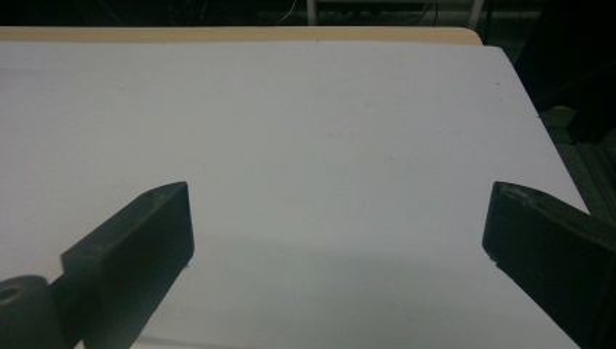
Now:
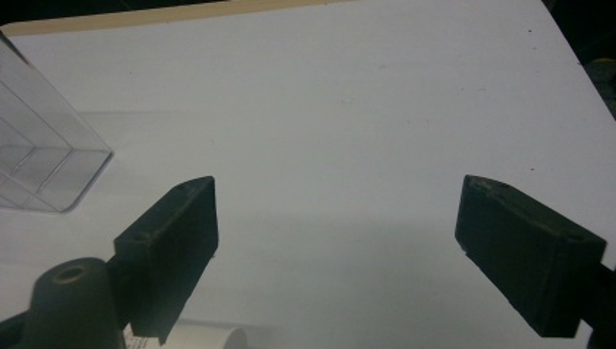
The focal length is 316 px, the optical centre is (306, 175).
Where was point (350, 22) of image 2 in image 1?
[339, 59]
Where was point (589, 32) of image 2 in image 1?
[548, 82]
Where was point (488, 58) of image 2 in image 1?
[462, 104]
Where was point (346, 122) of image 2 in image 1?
[332, 154]
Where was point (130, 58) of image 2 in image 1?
[123, 74]
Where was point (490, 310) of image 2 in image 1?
[457, 335]
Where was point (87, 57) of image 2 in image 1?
[78, 69]
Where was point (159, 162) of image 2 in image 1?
[149, 179]
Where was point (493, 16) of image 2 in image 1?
[466, 67]
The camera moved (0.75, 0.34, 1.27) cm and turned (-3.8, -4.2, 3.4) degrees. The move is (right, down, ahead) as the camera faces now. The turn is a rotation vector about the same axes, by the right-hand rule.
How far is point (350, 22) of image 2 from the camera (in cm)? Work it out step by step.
In image 1: (339, 59)
Lens distortion: small
Corrected for the turn = (339, 59) rotated by (3.8, 4.2, -3.4) degrees = (356, 31)
Parallax in y = 31 − 22 = 9 px, too small to triangulate
Estimated depth ≈ 30.7 cm
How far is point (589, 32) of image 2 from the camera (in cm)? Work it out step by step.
In image 1: (548, 82)
Lens distortion: small
Corrected for the turn = (548, 82) rotated by (3.8, 4.2, -3.4) degrees = (586, 36)
Parallax in y = 36 − 32 = 4 px, too small to triangulate
Estimated depth ≈ 84.4 cm
